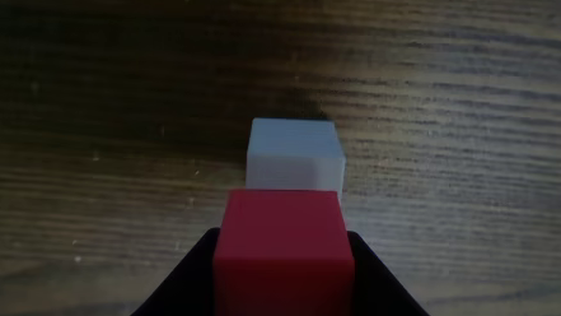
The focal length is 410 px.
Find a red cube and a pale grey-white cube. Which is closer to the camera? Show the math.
Red cube: at (283, 236), depth ≈ 8.4 cm
Pale grey-white cube: at (295, 153), depth ≈ 11.0 cm
Compare the depths: 8.4 < 11.0
Closer to the camera: red cube
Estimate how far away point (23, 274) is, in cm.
15.0
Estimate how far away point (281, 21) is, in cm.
12.3
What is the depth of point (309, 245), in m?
0.08
